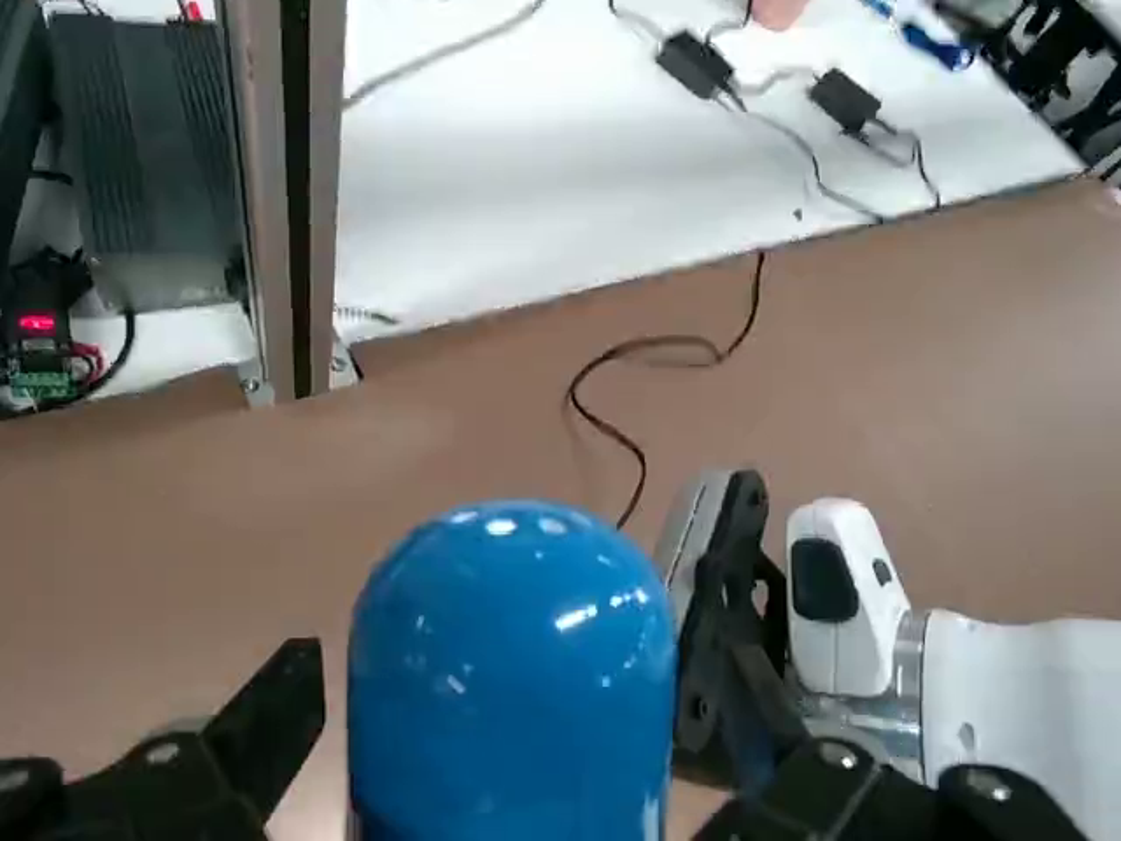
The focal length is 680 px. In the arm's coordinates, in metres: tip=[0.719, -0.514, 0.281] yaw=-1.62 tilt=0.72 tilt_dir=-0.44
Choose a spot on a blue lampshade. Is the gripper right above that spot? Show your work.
Blue lampshade: pixel (510, 685)
Going straight down, the gripper lands at: (527, 650)
Offset right in the image: about -0.013 m
Offset up in the image: about -0.015 m
Image right, in the arm's axes = (cos(yaw), sin(yaw)) = (cos(-1.62), sin(-1.62)) = (-0.049, -0.999)
Image up, in the arm's axes = (-sin(yaw), cos(yaw)) = (0.999, -0.049)
Move = offset right * image right + offset up * image up = -0.013 * (-0.049, -0.999) + (-0.015) * (0.999, -0.049) = (-0.014, 0.014) m
New position = tip + move = (0.719, -0.514) + (-0.014, 0.014) = (0.705, -0.500) m
Distance to move = sqrt((-0.014)^2 + 0.014^2) = 0.01980 m
Lined up (within 0.02 m)? 0.01980 < 0.02, so yes
